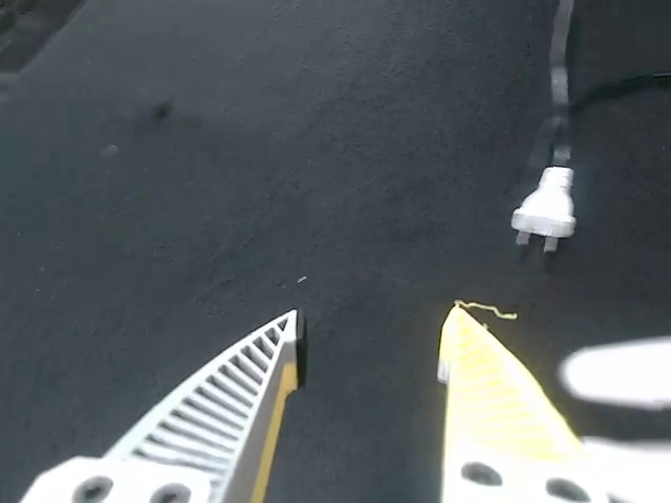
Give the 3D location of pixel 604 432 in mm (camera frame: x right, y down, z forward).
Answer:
(115, 77, 196)

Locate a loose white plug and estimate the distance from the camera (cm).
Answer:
[544, 210], 23.2 cm

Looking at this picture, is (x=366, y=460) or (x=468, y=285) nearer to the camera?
(x=366, y=460)

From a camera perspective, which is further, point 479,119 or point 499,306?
point 479,119

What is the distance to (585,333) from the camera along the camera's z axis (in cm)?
21.3

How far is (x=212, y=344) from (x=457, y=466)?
19.1 centimetres

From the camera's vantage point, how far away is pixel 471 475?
2.99 inches

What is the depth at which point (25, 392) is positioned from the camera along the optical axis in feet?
0.850

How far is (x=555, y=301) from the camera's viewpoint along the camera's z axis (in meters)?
0.222

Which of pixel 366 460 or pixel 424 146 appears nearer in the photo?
pixel 366 460

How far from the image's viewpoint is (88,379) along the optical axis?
0.834 feet

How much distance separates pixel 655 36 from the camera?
27.5 centimetres

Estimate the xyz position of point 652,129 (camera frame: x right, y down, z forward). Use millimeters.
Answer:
(171, -61, 249)

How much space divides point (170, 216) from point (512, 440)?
9.77 inches

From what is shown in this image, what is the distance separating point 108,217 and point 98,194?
0.022m

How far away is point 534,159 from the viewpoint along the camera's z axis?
255 mm

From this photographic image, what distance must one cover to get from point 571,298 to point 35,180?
0.336 metres

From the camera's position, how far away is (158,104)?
33.5cm
